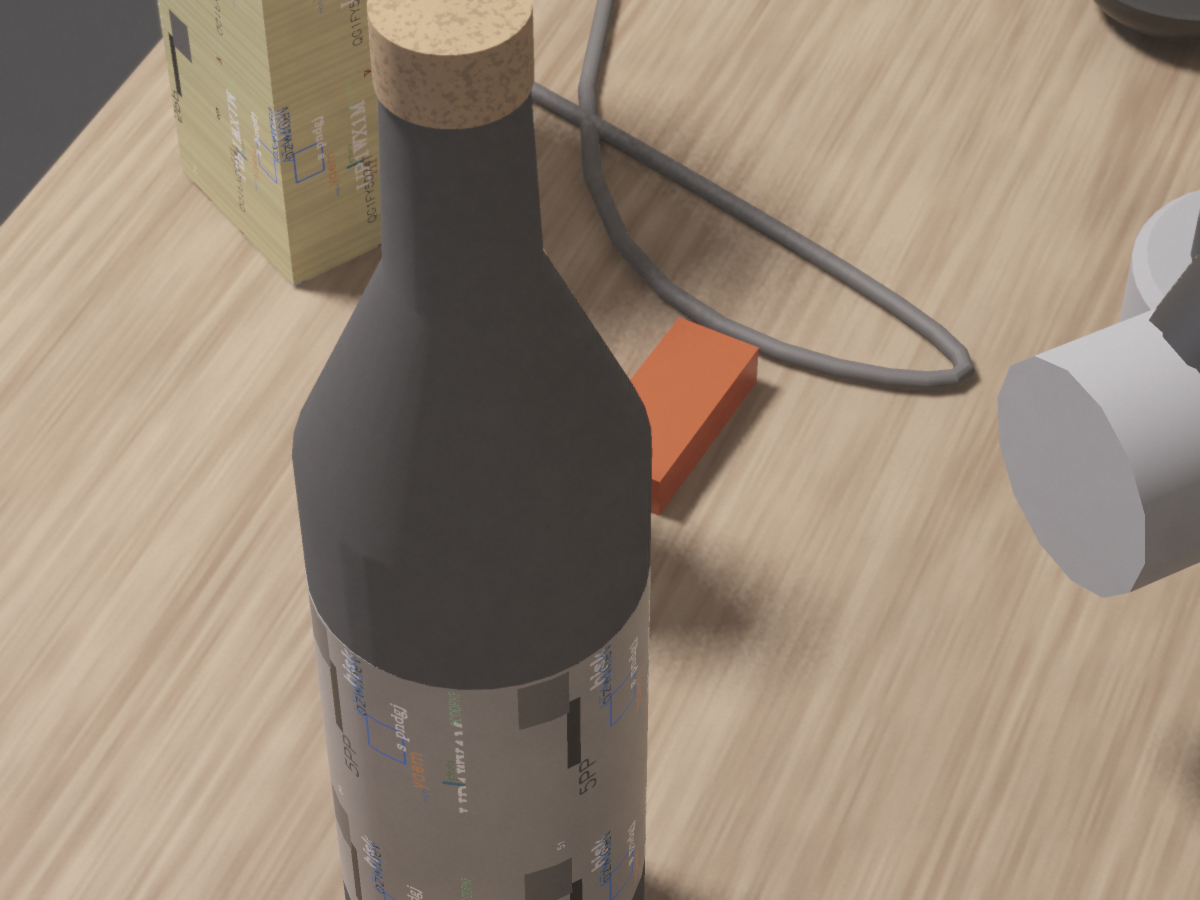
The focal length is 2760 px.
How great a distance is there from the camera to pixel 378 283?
21.40 inches

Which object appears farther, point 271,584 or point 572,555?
point 271,584

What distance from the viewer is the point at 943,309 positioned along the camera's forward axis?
0.877 metres

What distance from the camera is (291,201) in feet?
2.818

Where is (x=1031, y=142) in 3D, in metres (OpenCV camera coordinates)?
(0.146, -0.104, 0.933)

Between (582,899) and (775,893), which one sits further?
(775,893)

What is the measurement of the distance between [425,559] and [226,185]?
14.41 inches

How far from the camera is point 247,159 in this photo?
867 millimetres

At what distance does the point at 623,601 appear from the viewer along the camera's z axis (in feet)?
1.926

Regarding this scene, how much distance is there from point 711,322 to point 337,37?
5.76 inches

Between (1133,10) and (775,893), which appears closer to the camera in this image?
(775,893)

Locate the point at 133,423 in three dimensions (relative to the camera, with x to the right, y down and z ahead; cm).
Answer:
(-14.3, -0.8, 84.3)

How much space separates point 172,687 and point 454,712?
0.206 metres

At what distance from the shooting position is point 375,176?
2.872 ft

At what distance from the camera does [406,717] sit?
593mm

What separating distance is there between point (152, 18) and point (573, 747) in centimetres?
161.1

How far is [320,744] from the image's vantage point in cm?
75.9

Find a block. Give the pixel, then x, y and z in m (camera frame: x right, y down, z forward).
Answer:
(690, 398), at (0.027, -0.015, 0.829)
